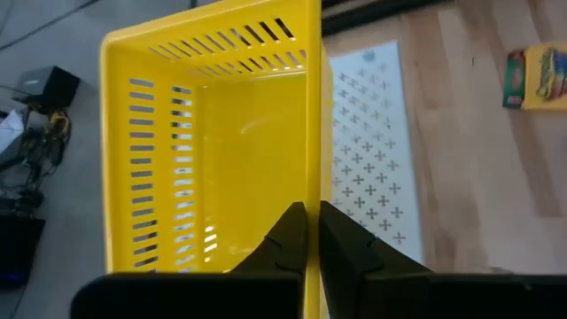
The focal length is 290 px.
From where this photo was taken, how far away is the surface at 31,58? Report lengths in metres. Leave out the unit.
2.757

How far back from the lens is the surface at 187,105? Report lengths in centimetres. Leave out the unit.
21.6

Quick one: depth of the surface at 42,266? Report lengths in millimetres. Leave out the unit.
1920

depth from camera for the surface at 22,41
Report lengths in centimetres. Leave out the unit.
291.9

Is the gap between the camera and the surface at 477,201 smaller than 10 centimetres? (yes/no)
no

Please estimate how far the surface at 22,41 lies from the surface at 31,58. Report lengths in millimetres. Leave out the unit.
370

